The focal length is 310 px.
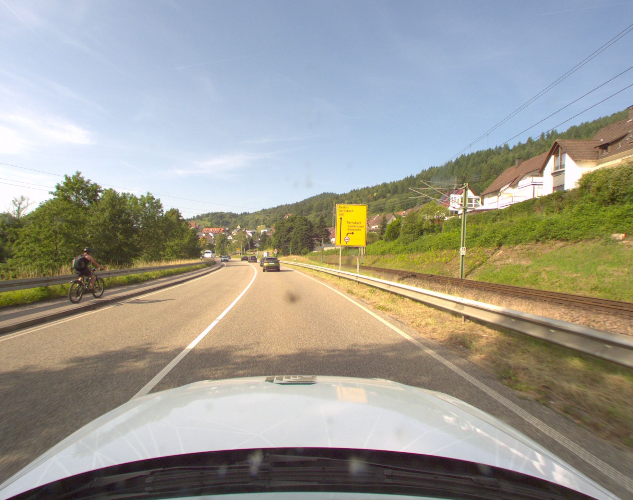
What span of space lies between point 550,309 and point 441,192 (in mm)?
19515

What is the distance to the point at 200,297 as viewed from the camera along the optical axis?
12.0 metres

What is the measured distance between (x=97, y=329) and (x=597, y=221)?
26.5 meters

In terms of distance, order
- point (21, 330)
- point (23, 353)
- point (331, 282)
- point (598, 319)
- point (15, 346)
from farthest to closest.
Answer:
point (331, 282)
point (598, 319)
point (21, 330)
point (15, 346)
point (23, 353)

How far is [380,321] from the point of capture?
24.4ft

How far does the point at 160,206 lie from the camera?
46863mm

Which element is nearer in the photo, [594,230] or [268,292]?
[268,292]

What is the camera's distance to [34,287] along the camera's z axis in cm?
924

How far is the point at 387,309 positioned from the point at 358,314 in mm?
1010

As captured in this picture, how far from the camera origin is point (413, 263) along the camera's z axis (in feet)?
145

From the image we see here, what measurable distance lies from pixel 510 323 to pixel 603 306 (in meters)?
5.66

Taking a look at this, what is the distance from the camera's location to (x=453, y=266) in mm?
32602

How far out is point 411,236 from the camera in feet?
180

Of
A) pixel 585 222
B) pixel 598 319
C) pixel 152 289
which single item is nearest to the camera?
pixel 598 319

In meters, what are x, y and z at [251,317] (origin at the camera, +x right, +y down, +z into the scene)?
(-1.70, 1.71, 7.87)

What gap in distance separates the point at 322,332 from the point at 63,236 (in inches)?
1349

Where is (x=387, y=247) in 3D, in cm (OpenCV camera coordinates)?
(1384, -52, 6501)

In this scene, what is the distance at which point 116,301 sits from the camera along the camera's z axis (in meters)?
10.8

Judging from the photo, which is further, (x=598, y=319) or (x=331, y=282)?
(x=331, y=282)

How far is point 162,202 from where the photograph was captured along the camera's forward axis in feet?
154

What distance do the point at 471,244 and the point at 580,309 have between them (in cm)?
2809

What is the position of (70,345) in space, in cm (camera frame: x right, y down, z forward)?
(-448, 171, 528)

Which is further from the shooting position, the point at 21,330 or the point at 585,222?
the point at 585,222
